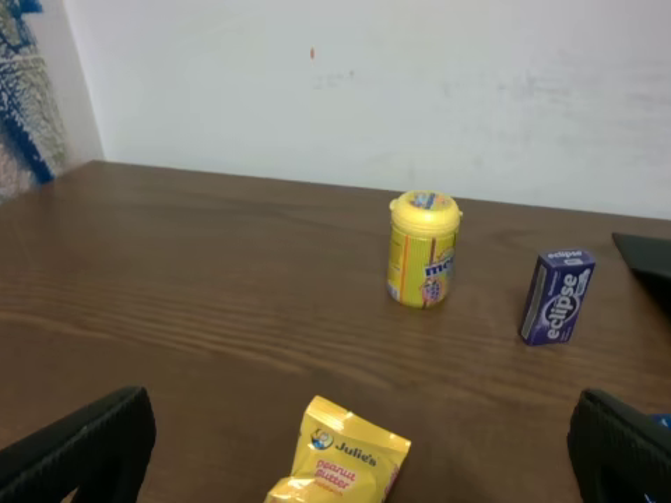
1. Is the spot at pixel (x=65, y=334) or is the spot at pixel (x=583, y=180) the farther one from the camera?
spot at pixel (x=583, y=180)
2. Need depth of the spot at pixel (x=361, y=245) from the camera. Give it in inches. Just the number.
19.3
3. Does this frame include the tub? Return a boolean.
true
